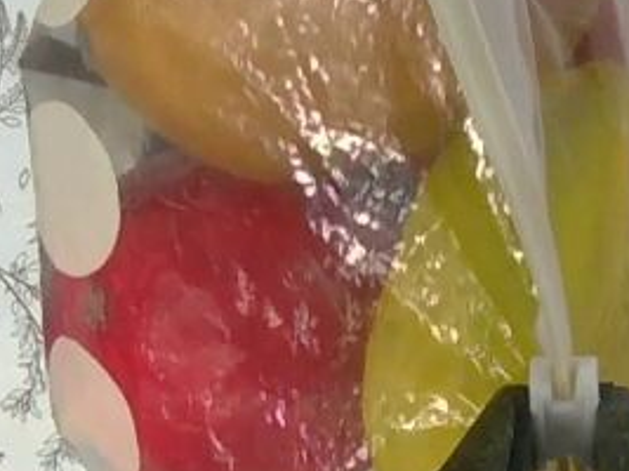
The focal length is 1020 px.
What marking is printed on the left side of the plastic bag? Large white dots
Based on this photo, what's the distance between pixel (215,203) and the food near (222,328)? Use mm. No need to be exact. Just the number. 20
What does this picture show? A close-up of red, orange and yellow-green fruit-like objects inside a shiny clear plastic bag with white dots.
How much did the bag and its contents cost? The photo can't tell.
